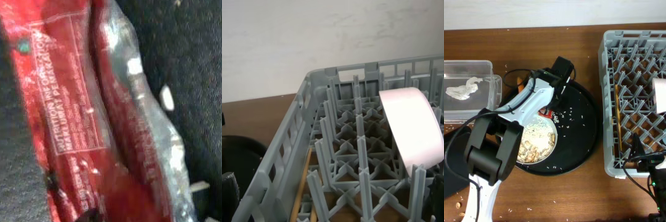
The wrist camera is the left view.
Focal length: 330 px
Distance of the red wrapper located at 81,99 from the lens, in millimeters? about 89 mm
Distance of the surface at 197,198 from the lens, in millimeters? about 96 mm
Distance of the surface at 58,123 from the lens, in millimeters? about 91 mm
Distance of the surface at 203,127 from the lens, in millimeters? about 91 mm
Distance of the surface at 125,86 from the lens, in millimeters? about 88 mm
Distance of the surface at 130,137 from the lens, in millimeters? about 89 mm
